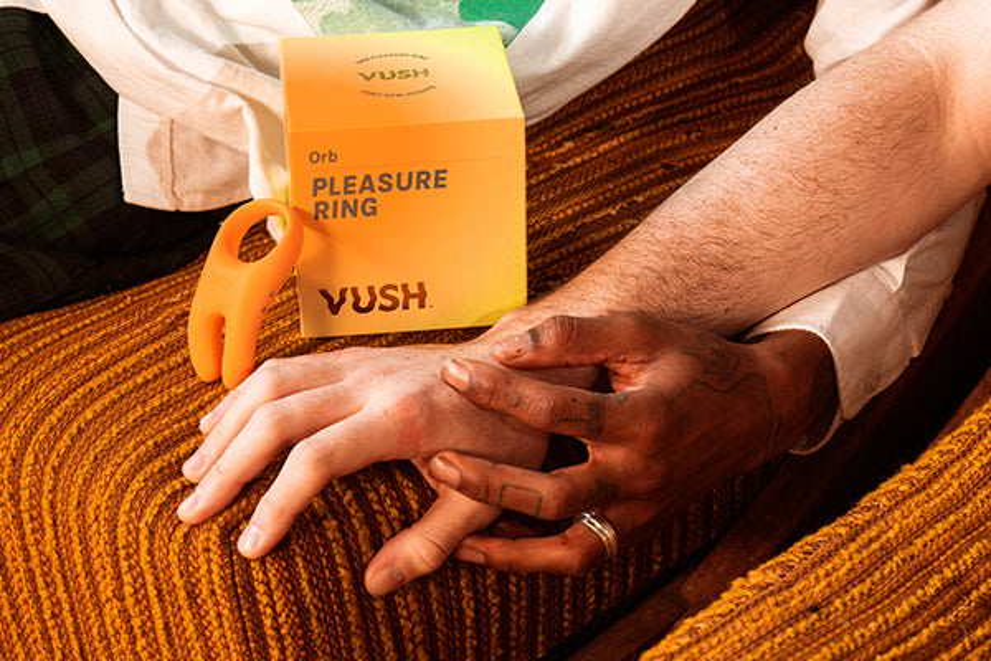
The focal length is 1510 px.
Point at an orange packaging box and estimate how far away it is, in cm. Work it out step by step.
Position in the image: (407, 179)
Opposite edges: (393, 33), (417, 328)
Size in pixels = √((417 - 393)² + (328 - 33)²) = 296 px
Physical size ≈ 13.6 cm
Distance = focal length × physical size / size in pixels = 1510 × 13.6 / 296 = 69.4 cm
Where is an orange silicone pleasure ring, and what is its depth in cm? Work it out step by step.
Position in the image: (238, 293)
Opposite edges: (207, 380), (273, 200)
Size in pixels = √((273 - 207)² + (380 - 200)²) = 192 px
Physical size ≈ 8.9 cm
Distance = focal length × physical size / size in pixels = 1510 × 8.9 / 192 = 70.0 cm
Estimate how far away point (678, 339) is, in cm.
68.4
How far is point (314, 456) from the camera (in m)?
0.631
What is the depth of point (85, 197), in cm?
80.4
